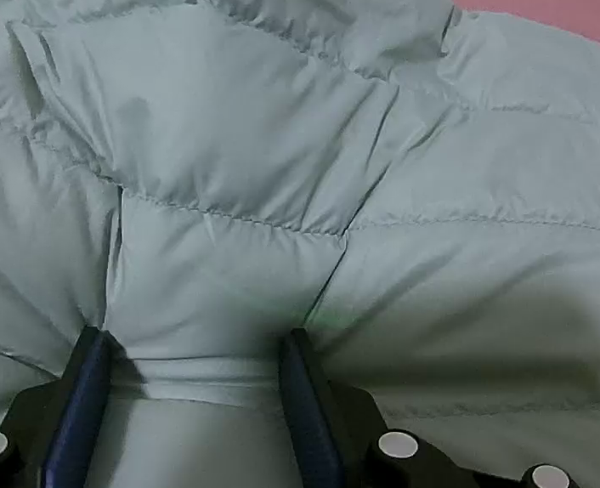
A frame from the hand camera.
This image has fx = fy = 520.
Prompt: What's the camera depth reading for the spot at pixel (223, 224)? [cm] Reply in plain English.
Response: Estimated at 11.8 centimetres.

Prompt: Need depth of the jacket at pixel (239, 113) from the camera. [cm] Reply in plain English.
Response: Its depth is about 11.8 centimetres.

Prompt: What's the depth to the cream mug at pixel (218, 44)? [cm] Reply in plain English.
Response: No cream mug in view, so I can't say.

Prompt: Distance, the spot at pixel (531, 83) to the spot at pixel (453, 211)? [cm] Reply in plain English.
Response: They're about 6.4 centimetres apart.

